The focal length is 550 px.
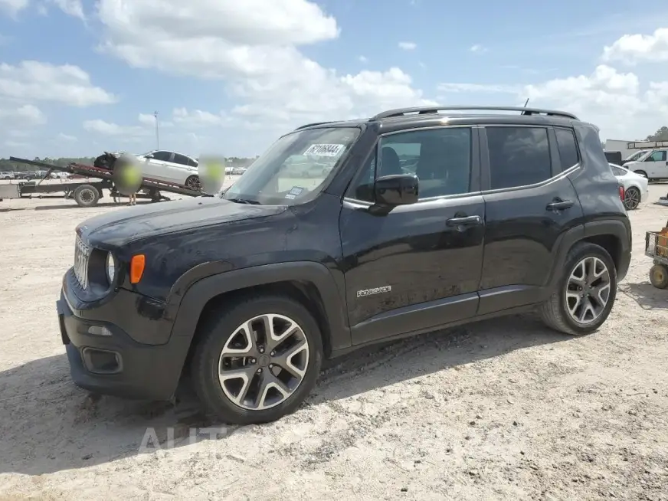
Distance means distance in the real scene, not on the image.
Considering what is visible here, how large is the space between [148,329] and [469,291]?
2344 millimetres

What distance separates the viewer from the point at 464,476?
286 centimetres

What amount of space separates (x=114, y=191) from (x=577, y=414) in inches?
759

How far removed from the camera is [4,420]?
359 centimetres

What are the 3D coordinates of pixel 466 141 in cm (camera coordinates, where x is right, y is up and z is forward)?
(103, 84, 425)

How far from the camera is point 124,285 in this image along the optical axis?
3099mm

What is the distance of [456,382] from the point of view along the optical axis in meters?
4.00

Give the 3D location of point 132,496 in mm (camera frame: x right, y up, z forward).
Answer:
(-1005, -1228, 2753)

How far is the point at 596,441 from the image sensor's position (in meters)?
3.15

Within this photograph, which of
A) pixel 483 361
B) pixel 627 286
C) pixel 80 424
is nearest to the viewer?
pixel 80 424

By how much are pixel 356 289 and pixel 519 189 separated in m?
1.71

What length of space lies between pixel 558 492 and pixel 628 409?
1171mm

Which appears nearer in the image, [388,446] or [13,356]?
[388,446]

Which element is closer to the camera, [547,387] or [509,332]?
[547,387]

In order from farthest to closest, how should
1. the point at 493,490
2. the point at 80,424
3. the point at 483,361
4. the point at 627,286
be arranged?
the point at 627,286
the point at 483,361
the point at 80,424
the point at 493,490

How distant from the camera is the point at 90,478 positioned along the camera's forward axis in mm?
2918

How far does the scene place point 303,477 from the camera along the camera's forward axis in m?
2.89

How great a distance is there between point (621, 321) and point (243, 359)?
3.89 m

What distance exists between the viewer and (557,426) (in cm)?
334

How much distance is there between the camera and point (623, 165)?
26.5m

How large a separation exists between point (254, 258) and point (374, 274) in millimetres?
861

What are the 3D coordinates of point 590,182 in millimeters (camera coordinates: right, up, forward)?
(2248, 595, 4818)

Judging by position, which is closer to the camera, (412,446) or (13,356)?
(412,446)
